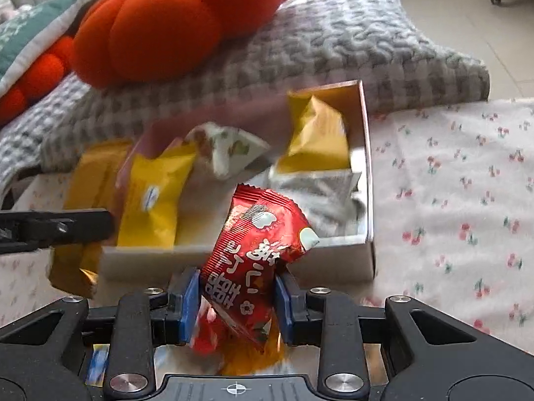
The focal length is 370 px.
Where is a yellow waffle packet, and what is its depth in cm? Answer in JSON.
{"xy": [150, 214], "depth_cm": 31.0}
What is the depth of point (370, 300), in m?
0.23
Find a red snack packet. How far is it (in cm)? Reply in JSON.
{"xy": [265, 231], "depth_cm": 13.9}
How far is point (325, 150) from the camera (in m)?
0.29
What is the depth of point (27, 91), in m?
0.71
